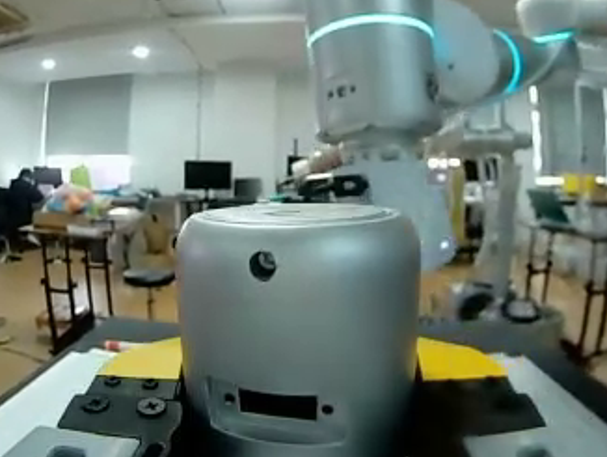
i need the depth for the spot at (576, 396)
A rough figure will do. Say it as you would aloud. Thirty-three centimetres.
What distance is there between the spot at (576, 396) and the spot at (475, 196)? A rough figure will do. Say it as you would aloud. Four hundred forty centimetres.
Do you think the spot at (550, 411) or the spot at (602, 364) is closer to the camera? The spot at (550, 411).
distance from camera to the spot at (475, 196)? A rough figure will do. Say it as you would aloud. Four hundred thirty-four centimetres.
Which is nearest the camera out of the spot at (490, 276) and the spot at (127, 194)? The spot at (490, 276).
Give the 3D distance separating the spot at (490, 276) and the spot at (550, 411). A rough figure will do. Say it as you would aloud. One hundred ninety-two centimetres.
